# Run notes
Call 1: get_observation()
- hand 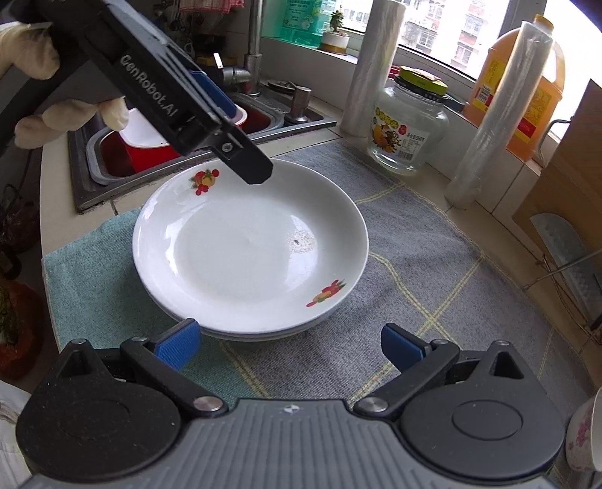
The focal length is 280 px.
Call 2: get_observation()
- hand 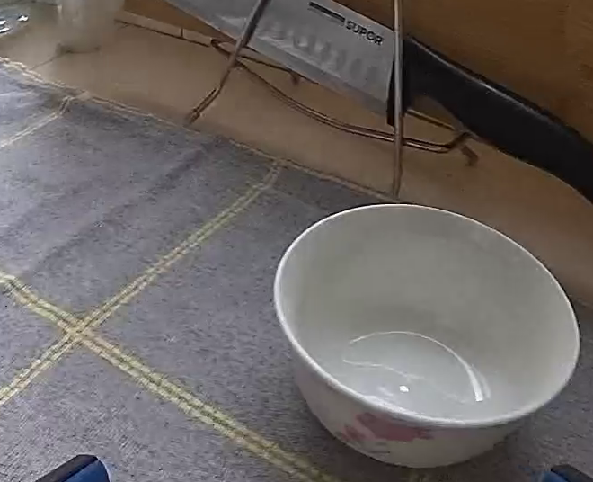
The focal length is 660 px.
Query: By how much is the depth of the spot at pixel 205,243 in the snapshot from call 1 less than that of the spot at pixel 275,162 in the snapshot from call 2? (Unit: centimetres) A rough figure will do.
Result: 15 centimetres.
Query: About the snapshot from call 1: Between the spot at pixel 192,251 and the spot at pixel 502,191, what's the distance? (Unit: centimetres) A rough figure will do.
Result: ~44 centimetres.
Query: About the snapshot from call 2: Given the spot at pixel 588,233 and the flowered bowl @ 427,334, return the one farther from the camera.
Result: The spot at pixel 588,233.
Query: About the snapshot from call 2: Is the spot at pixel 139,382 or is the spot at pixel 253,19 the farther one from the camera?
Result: The spot at pixel 253,19.
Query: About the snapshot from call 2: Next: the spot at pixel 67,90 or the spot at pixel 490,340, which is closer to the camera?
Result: The spot at pixel 490,340.
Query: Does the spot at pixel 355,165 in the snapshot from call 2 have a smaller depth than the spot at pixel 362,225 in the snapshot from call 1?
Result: No.
